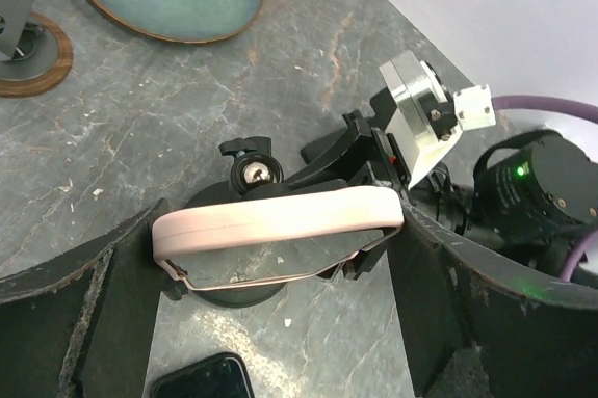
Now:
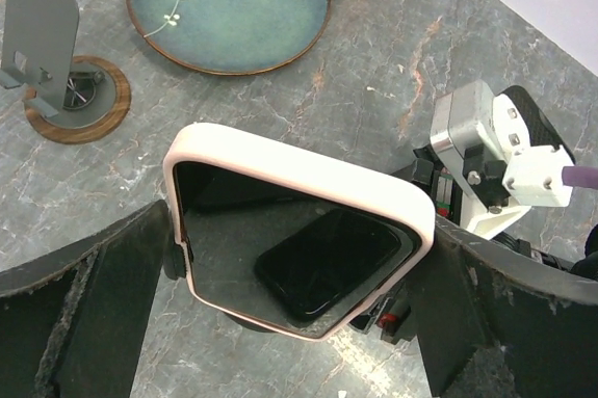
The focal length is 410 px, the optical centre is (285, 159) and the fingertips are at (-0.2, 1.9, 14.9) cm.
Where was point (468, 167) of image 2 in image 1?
[428, 108]
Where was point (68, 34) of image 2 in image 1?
out of view
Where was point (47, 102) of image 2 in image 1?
out of view
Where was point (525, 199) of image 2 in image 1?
[469, 124]
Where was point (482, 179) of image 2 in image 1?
[441, 114]
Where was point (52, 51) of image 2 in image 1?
out of view
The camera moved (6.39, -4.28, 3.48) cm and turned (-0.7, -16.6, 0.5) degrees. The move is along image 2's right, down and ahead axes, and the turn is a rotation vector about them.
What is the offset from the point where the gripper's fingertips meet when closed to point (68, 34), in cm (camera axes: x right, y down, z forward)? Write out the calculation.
In image 1: out of view, so can't triangulate
Depth by eye ≈ 28.8 cm
Right of the camera ≈ -15.5 cm
Down from the camera ≈ -8.9 cm
From the fingertips = (right, down, depth) − fingertips = (-15.5, -8.9, 28.8) − (-0.2, 1.9, 14.9) = (-15.3, -10.8, 13.9) cm
Would closing now pinch that exact spot? no
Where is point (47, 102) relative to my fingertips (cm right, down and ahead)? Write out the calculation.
In image 1: out of view, so can't triangulate
Depth by eye ≈ 32.1 cm
Right of the camera ≈ -18.9 cm
Down from the camera ≈ -4.5 cm
From the fingertips = (right, down, depth) − fingertips = (-18.9, -4.5, 32.1) − (-0.2, 1.9, 14.9) = (-18.7, -6.4, 17.2) cm
Would closing now pinch that exact spot? no
